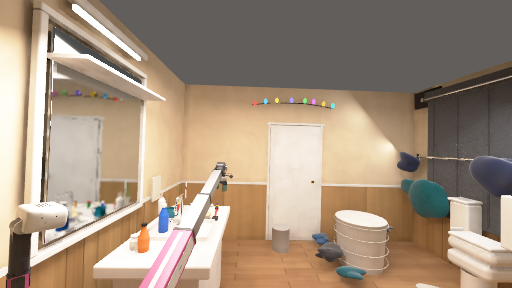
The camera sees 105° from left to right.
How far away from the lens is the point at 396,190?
3443 millimetres

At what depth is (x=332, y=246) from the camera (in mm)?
2638

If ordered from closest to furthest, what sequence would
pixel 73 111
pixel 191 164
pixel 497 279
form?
1. pixel 73 111
2. pixel 497 279
3. pixel 191 164

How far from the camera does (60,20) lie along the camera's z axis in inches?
43.17

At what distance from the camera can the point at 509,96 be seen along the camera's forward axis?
212.1 cm

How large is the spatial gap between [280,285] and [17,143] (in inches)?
98.95

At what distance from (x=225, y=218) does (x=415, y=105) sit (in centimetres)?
361.2

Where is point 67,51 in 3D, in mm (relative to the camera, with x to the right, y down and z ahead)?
(-1099, -539, 1154)

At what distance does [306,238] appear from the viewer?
335.5 centimetres

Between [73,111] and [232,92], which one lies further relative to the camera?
[232,92]

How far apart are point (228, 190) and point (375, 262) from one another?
2.255 m

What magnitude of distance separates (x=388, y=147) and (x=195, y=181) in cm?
338.6

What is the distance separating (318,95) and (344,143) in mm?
948

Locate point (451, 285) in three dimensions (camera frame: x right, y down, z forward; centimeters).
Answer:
(230.0, 166.5, 232.9)

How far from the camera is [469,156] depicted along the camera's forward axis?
2.490m

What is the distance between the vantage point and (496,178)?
2.061 metres

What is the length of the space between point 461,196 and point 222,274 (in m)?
3.212

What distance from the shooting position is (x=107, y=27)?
4.630 feet

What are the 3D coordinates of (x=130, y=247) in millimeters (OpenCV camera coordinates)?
(-823, 678, 1298)

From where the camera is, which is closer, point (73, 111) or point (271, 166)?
point (73, 111)

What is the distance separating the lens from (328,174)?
3.421 metres

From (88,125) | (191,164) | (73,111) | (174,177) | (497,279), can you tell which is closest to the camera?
(73,111)

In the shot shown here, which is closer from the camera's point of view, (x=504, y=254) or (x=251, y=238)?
(x=504, y=254)
